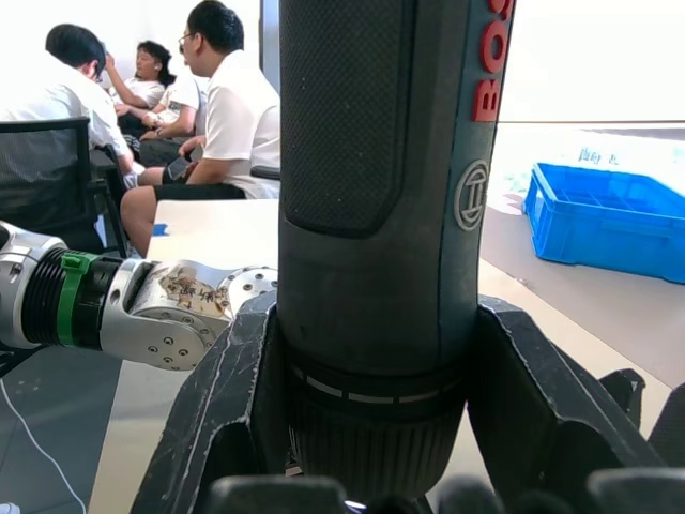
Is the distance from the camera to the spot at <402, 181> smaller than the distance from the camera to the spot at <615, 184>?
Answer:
Yes
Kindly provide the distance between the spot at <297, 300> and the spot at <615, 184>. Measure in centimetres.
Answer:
81.0 centimetres
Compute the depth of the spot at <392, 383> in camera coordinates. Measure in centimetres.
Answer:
7.1 centimetres
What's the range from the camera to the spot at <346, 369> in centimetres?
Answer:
7.1 centimetres
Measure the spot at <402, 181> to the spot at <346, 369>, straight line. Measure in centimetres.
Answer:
3.3 centimetres
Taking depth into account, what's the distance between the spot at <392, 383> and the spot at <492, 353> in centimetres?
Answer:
1.8 centimetres
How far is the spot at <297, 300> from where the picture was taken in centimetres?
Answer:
7.3 centimetres
